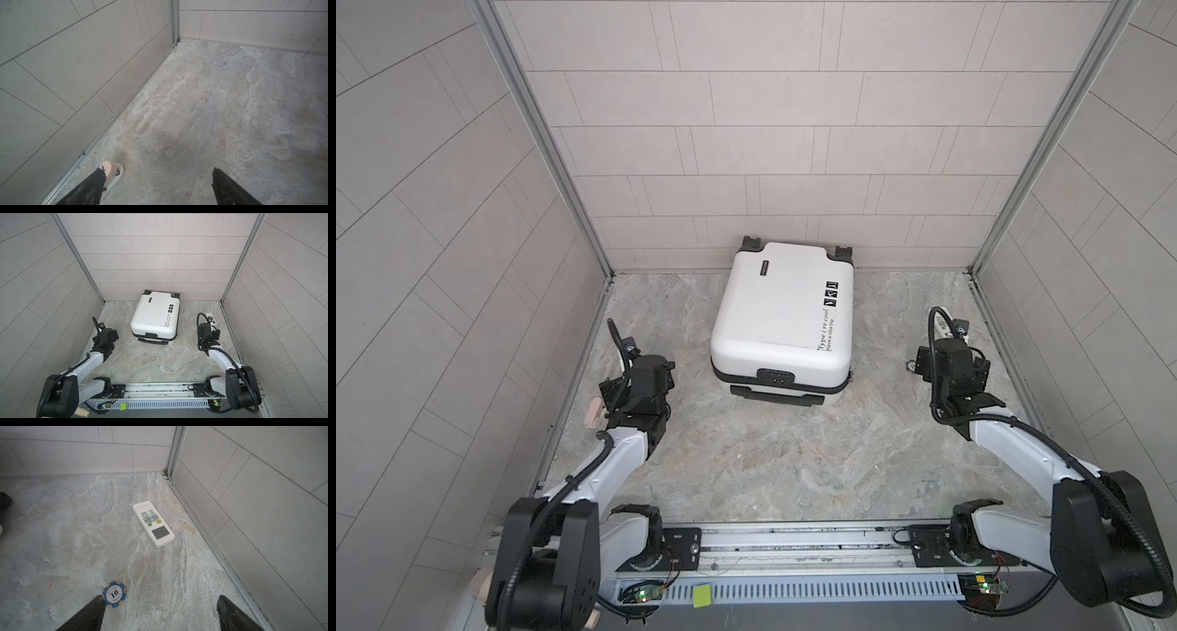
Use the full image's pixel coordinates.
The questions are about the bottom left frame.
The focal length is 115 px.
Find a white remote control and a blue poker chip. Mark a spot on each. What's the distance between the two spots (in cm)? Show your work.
White remote control: pixel (152, 523), depth ~ 29.3 cm
Blue poker chip: pixel (114, 594), depth ~ 20.9 cm
Offset in the image plane ~ 14.4 cm
Depth offset = 29.3 - 20.9 = 8.4 cm
Total distance = sqrt(offset in the image plane**2 + depth offset**2) = sqrt(14.4**2 + 8.4**2) = 16.7 cm
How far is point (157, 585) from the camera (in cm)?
23.3
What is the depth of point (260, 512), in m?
0.233
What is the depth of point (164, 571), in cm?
25.2
